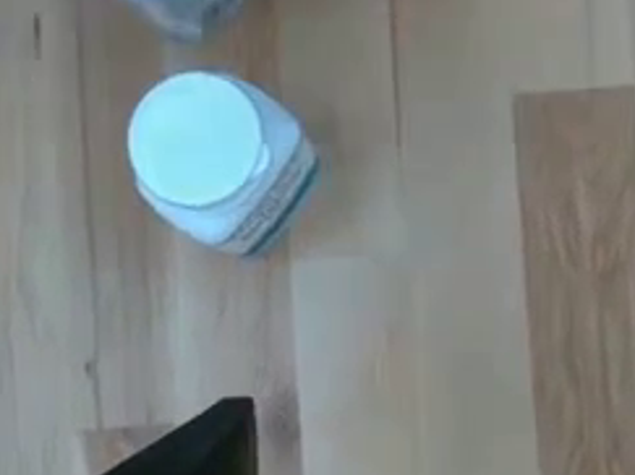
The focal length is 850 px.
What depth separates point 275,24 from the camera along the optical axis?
1.091ft

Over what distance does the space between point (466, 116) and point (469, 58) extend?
2.2 cm

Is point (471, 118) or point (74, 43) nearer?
point (471, 118)

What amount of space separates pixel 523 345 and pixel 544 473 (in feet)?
0.157

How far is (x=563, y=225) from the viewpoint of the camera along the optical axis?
31.1 cm

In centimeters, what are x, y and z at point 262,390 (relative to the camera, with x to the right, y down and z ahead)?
(-2.0, 5.8, 31.8)

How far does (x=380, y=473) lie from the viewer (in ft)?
1.016

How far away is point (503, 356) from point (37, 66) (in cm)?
21.1

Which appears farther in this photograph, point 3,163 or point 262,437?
point 3,163

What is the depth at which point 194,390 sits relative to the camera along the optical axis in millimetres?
321

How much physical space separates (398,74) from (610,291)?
0.114 meters

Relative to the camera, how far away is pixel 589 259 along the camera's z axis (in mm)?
309

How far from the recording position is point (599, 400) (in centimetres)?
30.3

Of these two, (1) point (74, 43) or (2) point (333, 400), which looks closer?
(2) point (333, 400)

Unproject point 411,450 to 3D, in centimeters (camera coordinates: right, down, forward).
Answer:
(3.5, 7.9, 30.9)

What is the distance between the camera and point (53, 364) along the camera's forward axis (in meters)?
0.329

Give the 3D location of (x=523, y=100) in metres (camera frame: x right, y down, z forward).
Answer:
(0.078, -0.051, 0.318)

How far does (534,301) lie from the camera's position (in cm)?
30.9

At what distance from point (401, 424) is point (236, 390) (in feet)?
0.207

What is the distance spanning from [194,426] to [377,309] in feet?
0.737

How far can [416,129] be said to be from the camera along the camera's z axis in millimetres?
322
